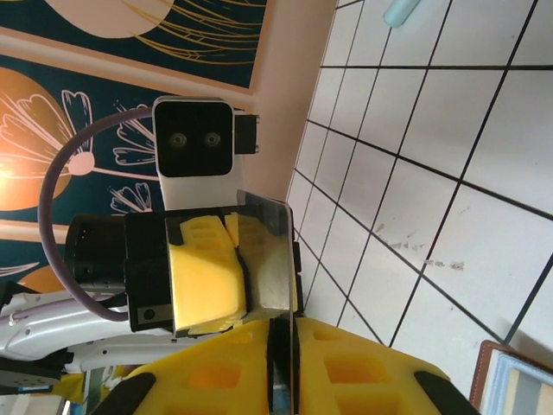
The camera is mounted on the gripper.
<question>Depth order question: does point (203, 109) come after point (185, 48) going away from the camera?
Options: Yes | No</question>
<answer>No</answer>
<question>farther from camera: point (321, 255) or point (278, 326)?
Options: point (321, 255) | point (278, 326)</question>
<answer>point (321, 255)</answer>
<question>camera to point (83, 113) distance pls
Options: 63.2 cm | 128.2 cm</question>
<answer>63.2 cm</answer>
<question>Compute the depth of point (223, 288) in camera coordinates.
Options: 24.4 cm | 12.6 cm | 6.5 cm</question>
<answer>12.6 cm</answer>
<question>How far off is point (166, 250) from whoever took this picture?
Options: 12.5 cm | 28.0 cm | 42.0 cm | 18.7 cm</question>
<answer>18.7 cm</answer>
